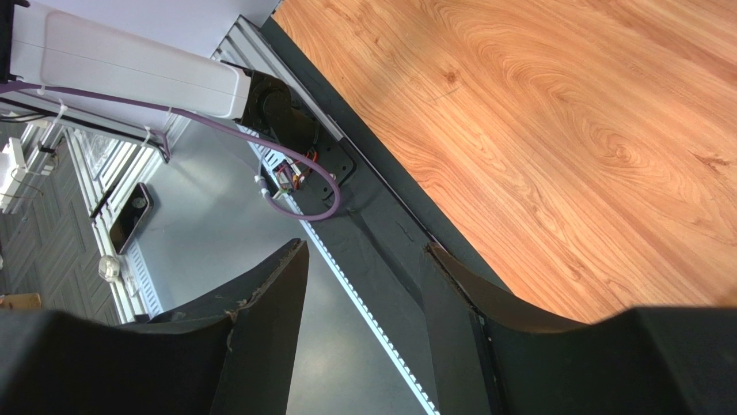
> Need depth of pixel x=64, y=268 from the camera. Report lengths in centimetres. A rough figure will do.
262 centimetres.
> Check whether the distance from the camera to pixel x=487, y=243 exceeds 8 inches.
yes
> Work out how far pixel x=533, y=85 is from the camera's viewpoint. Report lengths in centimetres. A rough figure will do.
Pixel x=533, y=85 sits about 40 centimetres away.
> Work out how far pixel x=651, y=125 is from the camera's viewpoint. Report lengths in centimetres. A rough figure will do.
Depth: 34 centimetres.
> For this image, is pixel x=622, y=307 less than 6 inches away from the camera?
no
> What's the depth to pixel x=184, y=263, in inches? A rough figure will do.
About 26 inches.
